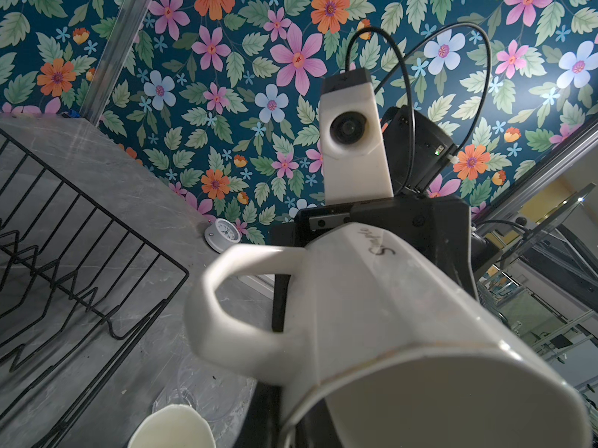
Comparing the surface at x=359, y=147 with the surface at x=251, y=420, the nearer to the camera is the surface at x=251, y=420.
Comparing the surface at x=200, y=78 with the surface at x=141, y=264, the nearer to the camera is the surface at x=141, y=264.
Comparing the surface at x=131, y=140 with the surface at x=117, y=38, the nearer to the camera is the surface at x=117, y=38.
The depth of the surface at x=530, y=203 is 701 mm.
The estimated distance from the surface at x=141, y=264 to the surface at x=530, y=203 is 959 mm.
